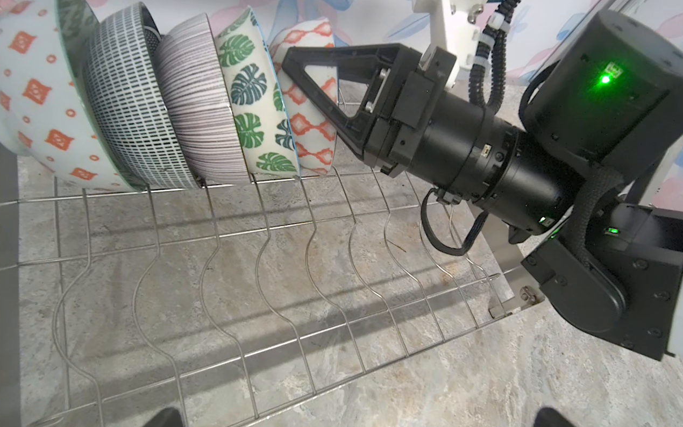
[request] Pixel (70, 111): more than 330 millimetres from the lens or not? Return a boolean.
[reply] False
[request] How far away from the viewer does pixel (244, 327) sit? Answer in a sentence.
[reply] From the lens, pixel (244, 327) is about 284 millimetres away.
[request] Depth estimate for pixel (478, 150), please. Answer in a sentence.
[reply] From the look of it, pixel (478, 150) is 212 millimetres from the camera.
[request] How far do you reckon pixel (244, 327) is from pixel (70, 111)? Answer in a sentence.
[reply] A string stretched from pixel (244, 327) to pixel (70, 111) would measure 172 millimetres.
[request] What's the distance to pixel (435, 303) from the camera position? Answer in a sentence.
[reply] From the look of it, pixel (435, 303) is 353 millimetres from the camera.
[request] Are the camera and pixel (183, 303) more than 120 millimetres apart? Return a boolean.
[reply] True
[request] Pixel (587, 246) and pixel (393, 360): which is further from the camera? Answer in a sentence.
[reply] Of the pair pixel (587, 246) and pixel (393, 360), the one farther out is pixel (393, 360).
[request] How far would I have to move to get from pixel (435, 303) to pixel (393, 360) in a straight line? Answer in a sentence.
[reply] The Euclidean distance from pixel (435, 303) to pixel (393, 360) measures 73 millimetres.
